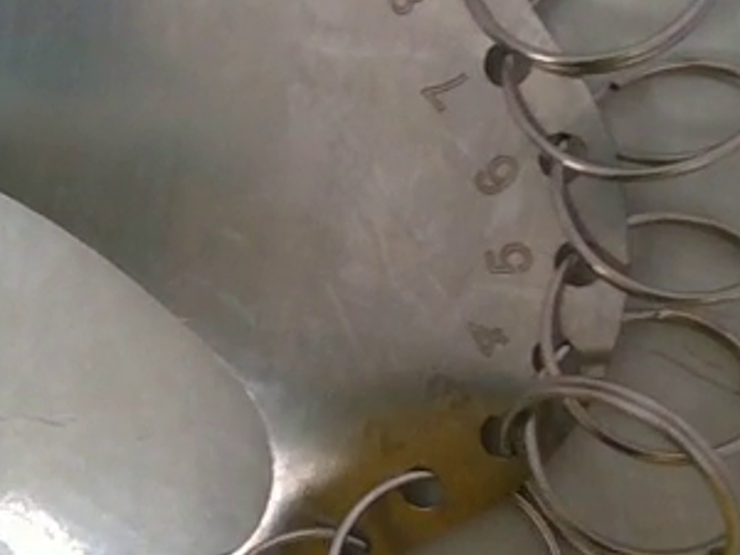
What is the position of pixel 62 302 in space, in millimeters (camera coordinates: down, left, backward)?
(3, 34, -108)

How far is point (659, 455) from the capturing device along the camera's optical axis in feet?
0.297

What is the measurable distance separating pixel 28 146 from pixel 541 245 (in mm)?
58

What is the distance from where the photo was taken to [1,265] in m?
0.109

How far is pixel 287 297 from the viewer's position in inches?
3.94

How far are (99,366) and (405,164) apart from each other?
4.1 cm

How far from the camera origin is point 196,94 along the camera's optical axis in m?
0.102

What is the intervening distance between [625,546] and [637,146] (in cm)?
3.7

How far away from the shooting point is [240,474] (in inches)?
4.03

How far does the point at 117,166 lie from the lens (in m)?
0.105

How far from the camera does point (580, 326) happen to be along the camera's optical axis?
9.2 cm

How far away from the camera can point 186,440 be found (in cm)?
10.4

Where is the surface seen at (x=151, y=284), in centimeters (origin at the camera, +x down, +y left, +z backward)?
(0.1, 2.4, -10.4)

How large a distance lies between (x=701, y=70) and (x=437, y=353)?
36 millimetres

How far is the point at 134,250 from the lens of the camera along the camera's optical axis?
105 millimetres

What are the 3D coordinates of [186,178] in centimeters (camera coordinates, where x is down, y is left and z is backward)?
(-1.0, 2.0, -10.3)

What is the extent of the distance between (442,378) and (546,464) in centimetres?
1.3
